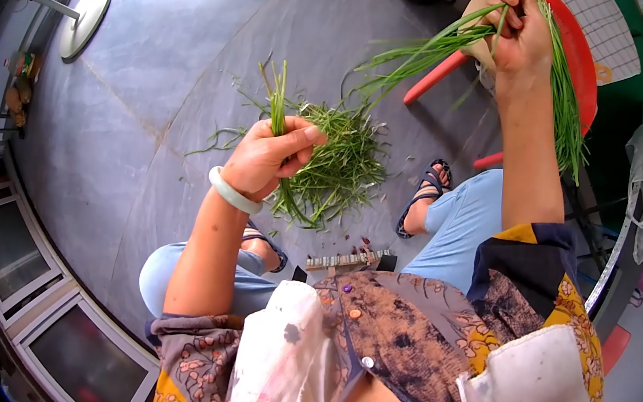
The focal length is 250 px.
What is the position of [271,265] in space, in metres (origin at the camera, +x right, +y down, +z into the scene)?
(-0.145, 0.187, 0.695)

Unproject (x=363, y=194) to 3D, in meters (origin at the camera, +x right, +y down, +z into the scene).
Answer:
(0.124, -0.020, 0.723)

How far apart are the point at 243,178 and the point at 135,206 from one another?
73.1 cm

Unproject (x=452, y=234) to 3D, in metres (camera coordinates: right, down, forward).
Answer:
(0.208, 0.055, 0.355)

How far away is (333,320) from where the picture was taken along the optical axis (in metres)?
0.246

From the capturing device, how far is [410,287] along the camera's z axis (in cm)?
27.6

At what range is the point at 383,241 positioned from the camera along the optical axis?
2.488 feet

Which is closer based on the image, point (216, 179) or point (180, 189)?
point (216, 179)

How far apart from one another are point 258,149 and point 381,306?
0.212 metres

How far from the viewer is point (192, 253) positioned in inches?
10.11

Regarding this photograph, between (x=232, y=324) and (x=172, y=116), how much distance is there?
2.219ft

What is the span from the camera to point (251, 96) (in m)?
0.652

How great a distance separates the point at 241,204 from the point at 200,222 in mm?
55

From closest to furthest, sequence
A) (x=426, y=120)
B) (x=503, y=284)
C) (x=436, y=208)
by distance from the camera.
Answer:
(x=503, y=284), (x=436, y=208), (x=426, y=120)

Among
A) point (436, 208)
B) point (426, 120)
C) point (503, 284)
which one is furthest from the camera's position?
point (426, 120)

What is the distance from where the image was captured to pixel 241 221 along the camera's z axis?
11.21 inches

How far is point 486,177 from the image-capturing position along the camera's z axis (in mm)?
325

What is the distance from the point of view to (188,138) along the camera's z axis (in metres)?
0.671

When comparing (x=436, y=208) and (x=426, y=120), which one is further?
(x=426, y=120)

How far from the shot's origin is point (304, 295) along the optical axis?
21.3 centimetres

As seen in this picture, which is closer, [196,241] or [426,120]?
[196,241]

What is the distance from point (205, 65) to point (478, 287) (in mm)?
854

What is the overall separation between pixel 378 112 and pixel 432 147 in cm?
19.8
